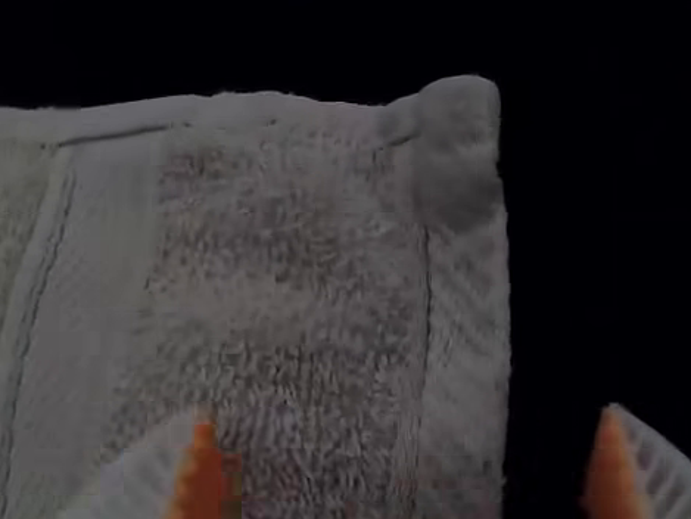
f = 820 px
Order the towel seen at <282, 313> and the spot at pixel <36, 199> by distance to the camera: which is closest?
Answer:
the towel seen at <282, 313>
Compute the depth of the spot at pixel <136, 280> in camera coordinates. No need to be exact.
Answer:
around 142 millimeters
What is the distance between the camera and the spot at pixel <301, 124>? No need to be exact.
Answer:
around 150 millimeters
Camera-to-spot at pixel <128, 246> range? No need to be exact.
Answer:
around 145 millimeters
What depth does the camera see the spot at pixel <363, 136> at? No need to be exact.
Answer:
around 149 millimeters
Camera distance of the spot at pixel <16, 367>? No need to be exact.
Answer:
around 139 millimeters
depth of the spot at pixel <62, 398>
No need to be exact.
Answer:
around 135 millimeters
